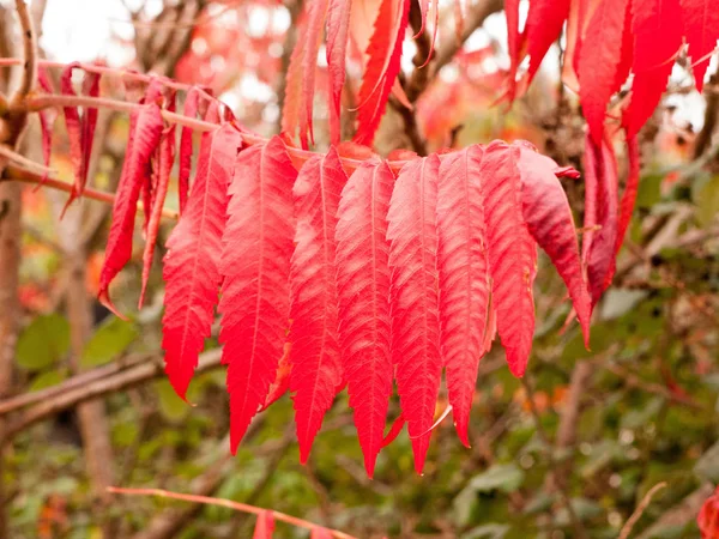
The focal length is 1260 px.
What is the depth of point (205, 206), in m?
0.44
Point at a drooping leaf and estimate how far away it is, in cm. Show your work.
Location: (416, 297)
Endpoints: (414, 161), (418, 472)
Size in pixels = sqrt((418 - 414)^2 + (472 - 161)^2) = 311 px
True size: about 10.0 cm
Depth = focal length * true size / size in pixels = 1260 * 10.0 / 311 = 40.5 cm
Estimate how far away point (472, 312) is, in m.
0.40
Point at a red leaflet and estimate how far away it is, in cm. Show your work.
Location: (367, 301)
Endpoints: (364, 164), (369, 476)
Size in pixels = sqrt((369 - 364)^2 + (476 - 164)^2) = 312 px
True size: about 10.2 cm
Depth = focal length * true size / size in pixels = 1260 * 10.2 / 312 = 41.2 cm
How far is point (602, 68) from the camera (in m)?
0.45
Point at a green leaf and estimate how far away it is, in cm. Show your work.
Location: (108, 341)
Endpoints: (82, 364), (131, 322)
Size in pixels = sqrt((131 - 82)^2 + (364 - 322)^2) = 65 px
True size: about 4.5 cm
Depth = focal length * true size / size in pixels = 1260 * 4.5 / 65 = 87.2 cm
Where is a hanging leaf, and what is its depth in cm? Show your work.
Location: (254, 278)
Endpoints: (235, 450), (271, 139)
Size in pixels = sqrt((271 - 235)^2 + (450 - 139)^2) = 313 px
True size: about 10.5 cm
Depth = focal length * true size / size in pixels = 1260 * 10.5 / 313 = 42.3 cm
